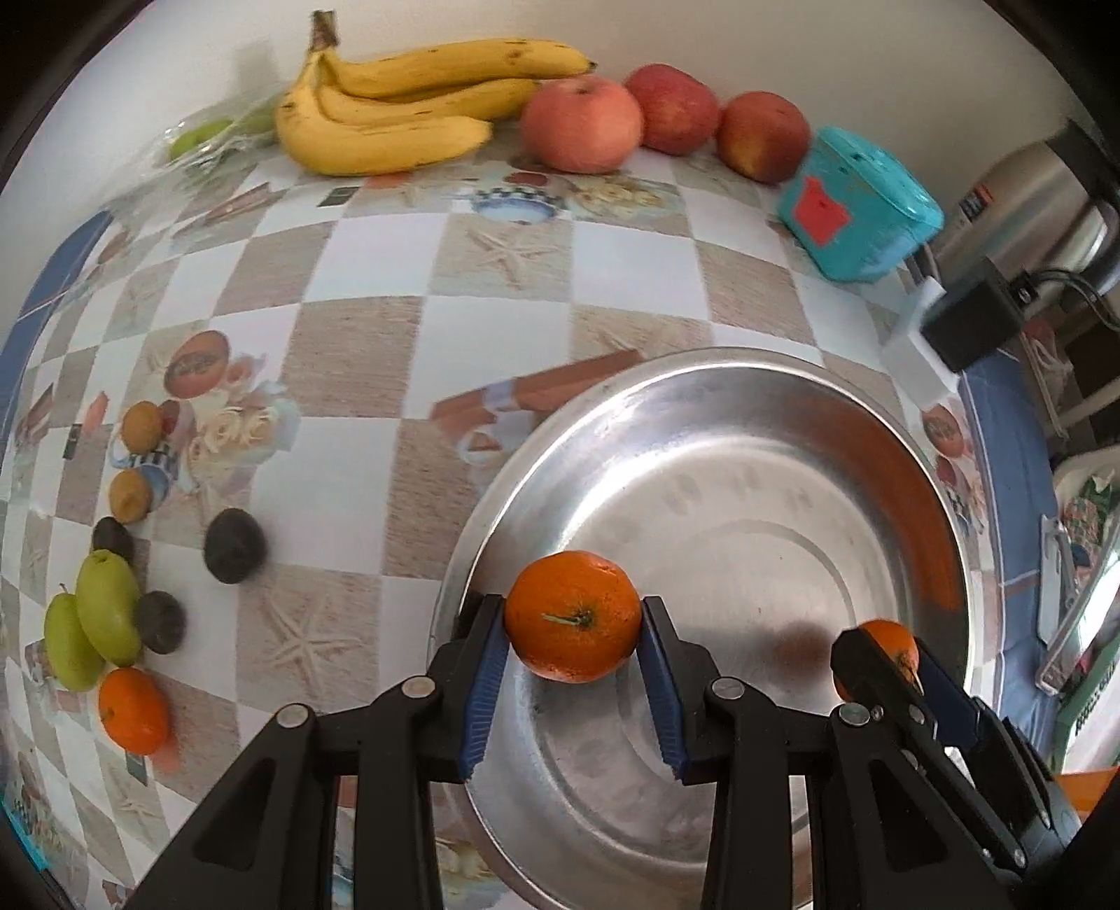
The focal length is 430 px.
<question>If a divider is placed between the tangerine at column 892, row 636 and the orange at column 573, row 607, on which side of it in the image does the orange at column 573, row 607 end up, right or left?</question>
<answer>left</answer>
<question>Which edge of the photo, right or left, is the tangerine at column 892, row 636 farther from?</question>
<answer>left</answer>
